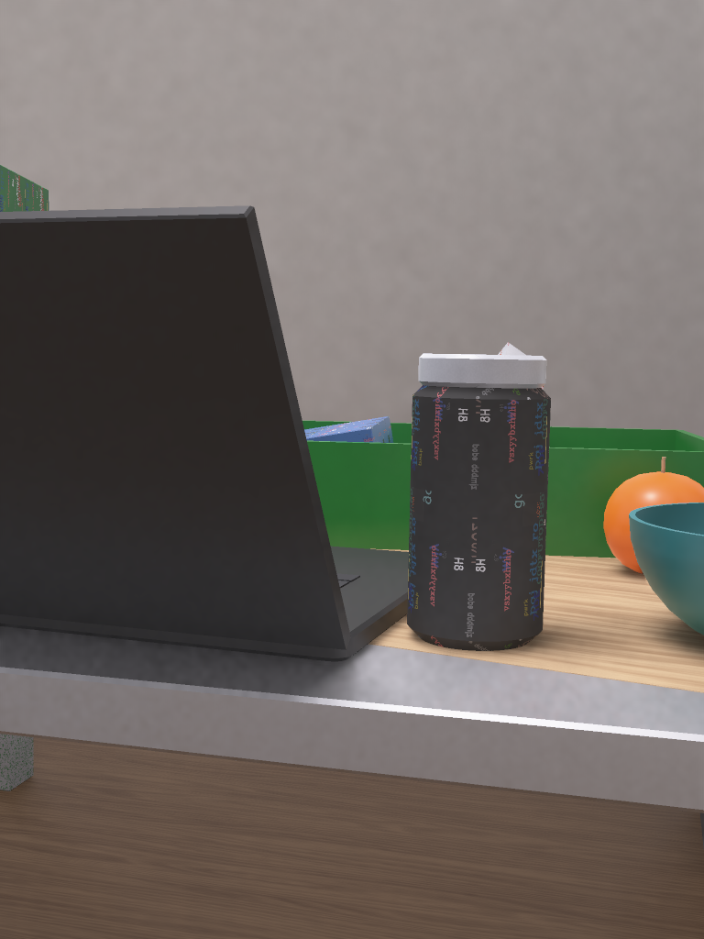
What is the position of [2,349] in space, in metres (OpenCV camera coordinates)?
(-0.137, -0.047, 0.450)

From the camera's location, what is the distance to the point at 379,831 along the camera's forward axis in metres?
2.385

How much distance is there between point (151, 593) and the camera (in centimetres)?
51.9

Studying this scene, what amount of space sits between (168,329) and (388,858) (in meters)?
2.012

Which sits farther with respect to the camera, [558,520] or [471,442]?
[558,520]

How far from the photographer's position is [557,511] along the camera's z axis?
79.6cm

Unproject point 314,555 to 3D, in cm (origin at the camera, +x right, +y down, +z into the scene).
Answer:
(-1.5, 3.5, 47.4)

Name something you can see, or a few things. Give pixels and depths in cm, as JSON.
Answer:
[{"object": "laptop", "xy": [165, 445], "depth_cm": 45.8}]

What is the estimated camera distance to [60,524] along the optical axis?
0.507m

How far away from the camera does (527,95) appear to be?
13.009ft

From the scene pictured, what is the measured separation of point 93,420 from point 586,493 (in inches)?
16.80

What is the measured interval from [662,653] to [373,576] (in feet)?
0.576

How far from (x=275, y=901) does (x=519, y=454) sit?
1746 mm

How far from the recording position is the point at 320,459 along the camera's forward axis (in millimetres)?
811

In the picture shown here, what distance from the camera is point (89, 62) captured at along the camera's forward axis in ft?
11.280

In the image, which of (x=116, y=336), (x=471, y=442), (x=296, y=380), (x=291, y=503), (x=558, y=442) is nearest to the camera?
(x=116, y=336)

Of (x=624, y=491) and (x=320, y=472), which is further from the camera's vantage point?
(x=320, y=472)

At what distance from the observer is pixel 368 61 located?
374.8cm
